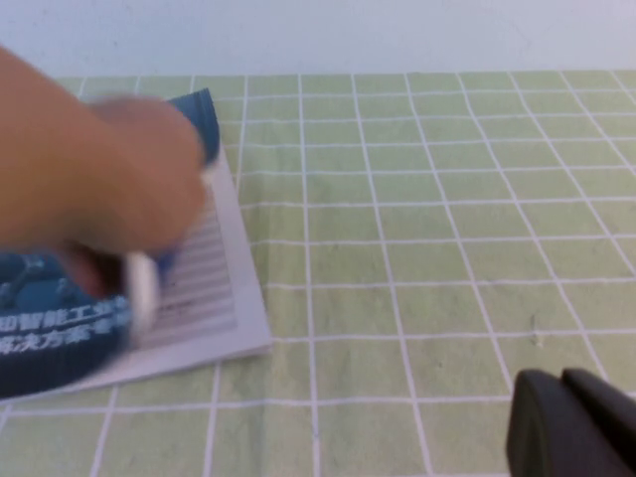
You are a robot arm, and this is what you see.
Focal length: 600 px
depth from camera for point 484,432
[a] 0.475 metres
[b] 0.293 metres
[b]
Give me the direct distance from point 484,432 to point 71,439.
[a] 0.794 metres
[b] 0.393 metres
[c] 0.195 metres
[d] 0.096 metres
[c]
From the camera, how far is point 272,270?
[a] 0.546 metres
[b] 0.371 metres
[b]
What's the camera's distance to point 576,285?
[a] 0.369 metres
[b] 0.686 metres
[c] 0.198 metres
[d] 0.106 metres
[a]
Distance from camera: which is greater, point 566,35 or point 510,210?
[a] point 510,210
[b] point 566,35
[b]
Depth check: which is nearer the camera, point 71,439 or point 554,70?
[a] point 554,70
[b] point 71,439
[b]
